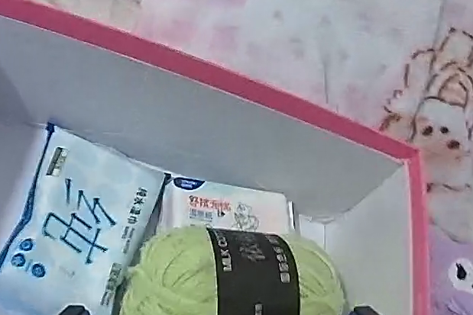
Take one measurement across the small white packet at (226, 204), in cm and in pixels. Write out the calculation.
True span: about 8.7 cm
Edges: (161, 204), (293, 205)
Span in the image = sqrt((293 - 161)^2 + (205 - 204)^2) = 132 px
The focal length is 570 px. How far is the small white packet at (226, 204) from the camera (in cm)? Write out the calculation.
Depth = focal length * true span / span in the image = 570 * 8.7 / 132 = 37.6 cm
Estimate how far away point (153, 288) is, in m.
0.28
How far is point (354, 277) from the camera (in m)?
0.34
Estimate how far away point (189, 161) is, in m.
0.36
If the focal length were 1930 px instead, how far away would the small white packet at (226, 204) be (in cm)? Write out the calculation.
Depth = focal length * true span / span in the image = 1930 * 8.7 / 132 = 127.2 cm
